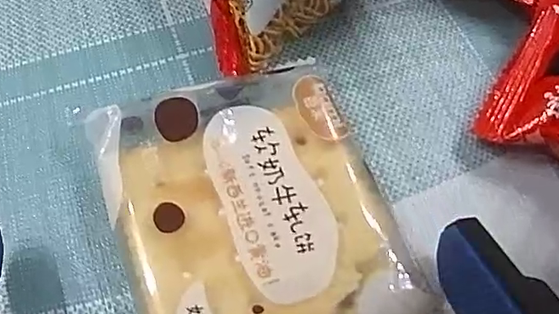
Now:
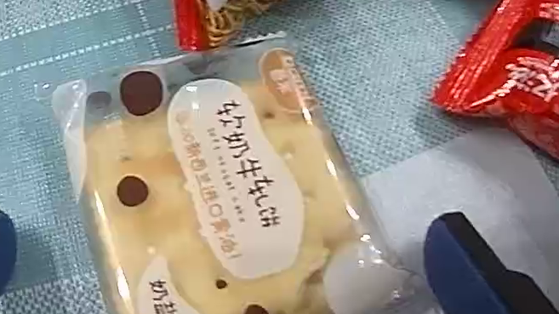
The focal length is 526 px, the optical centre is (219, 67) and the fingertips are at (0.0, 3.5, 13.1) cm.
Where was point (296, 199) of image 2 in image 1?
[330, 226]
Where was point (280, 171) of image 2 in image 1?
[314, 197]
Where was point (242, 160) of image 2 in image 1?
[277, 187]
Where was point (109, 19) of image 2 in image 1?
[142, 42]
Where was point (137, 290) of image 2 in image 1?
out of view
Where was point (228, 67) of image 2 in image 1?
[261, 93]
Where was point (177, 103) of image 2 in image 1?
[212, 129]
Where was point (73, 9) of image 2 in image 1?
[106, 32]
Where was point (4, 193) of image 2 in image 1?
[36, 214]
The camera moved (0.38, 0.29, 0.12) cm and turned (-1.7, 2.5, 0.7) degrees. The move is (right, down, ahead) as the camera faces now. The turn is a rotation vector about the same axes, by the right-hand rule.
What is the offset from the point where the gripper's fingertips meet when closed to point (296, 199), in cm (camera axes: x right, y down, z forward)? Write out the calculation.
Match in image 1: (330, 226)
Lens distortion: too large to triangulate
Depth by eye ~ 12.7 cm
Right of the camera = (x - centre x) * depth / focal length = (296 - 219) * 12.7 / 526 = 1.9 cm
Down from the camera = (y - centre y) * depth / focal length = (199 - 67) * 12.7 / 526 = 3.2 cm
From the fingertips = (right, down, depth) - fingertips = (1.9, 3.2, 12.7) - (0.0, 3.5, 13.1) = (1.9, -0.3, -0.4) cm
Between the fingers? yes
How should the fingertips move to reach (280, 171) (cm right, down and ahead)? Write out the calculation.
Match in image 1: (314, 197)
Lens distortion: too large to triangulate
Depth by eye ~ 13.1 cm
Right of the camera = (x - centre x) * depth / focal length = (280 - 219) * 13.1 / 526 = 1.5 cm
Down from the camera = (y - centre y) * depth / focal length = (171 - 67) * 13.1 / 526 = 2.6 cm
From the fingertips = (right, down, depth) - fingertips = (1.5, 2.6, 13.1) - (0.0, 3.5, 13.1) = (1.5, -0.9, 0.0) cm
Between the fingers? yes
